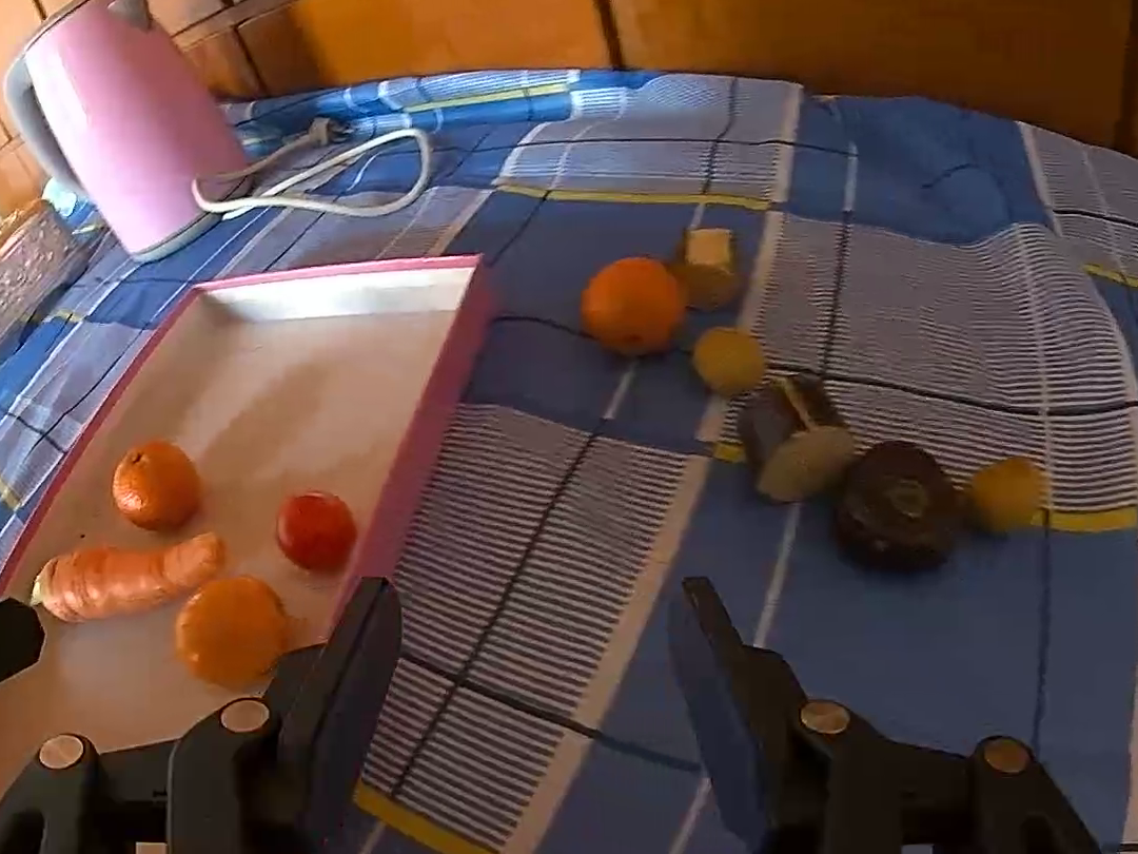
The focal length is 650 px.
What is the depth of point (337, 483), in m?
0.249
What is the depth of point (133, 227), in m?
0.465
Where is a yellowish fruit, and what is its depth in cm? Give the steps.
Location: (725, 354)
Endpoints: (697, 373), (759, 346)
Apparent size = sqrt((759 - 697)**2 + (373 - 346)**2) = 68 px
Physical size ~ 2.6 cm
Distance from the camera = focal length * physical size / apparent size = 650 * 2.6 / 68 = 24.9 cm
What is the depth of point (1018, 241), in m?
0.231
